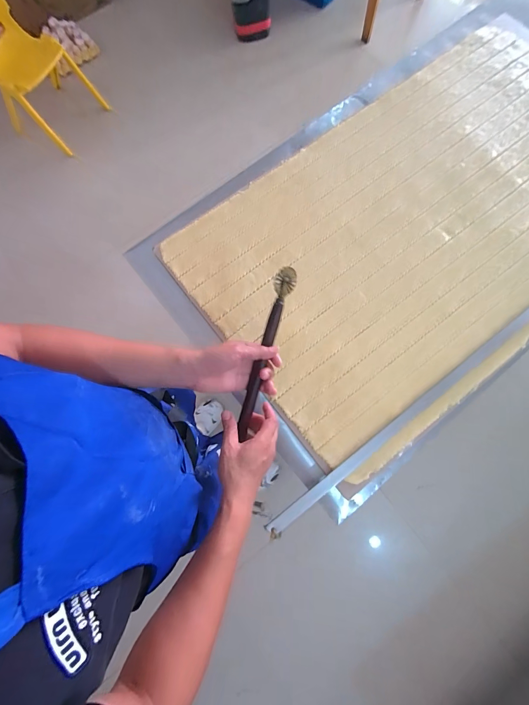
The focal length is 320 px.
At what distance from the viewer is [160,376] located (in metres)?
0.470

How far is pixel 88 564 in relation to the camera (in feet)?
0.762

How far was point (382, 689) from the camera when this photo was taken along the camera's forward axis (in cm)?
133.8

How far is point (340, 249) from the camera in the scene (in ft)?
2.465

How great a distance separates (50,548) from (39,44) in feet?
8.288

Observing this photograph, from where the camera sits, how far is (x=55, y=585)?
0.666 ft

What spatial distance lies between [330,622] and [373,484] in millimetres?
1514

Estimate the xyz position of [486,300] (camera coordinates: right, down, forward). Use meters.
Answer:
(0.488, -0.115, 0.704)

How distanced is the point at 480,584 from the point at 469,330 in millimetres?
1410

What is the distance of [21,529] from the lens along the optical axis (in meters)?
0.196

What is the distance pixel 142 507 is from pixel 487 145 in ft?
3.524

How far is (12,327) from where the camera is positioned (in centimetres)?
42.6

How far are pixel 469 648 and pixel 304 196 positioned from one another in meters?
1.818

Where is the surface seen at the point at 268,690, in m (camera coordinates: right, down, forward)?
(0.016, 1.552, 1.469)

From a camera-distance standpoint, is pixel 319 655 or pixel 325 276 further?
pixel 319 655

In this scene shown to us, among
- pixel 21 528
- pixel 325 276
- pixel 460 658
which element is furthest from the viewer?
pixel 460 658

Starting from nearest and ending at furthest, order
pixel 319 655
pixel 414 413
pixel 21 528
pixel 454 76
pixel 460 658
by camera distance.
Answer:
pixel 21 528, pixel 414 413, pixel 454 76, pixel 460 658, pixel 319 655

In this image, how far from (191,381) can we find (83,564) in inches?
10.75

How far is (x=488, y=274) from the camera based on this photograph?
2.362ft

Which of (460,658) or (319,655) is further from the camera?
(319,655)

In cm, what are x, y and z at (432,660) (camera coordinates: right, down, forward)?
(70.1, 128.8, 133.8)

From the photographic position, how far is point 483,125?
0.816 m

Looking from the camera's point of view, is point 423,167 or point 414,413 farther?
point 423,167
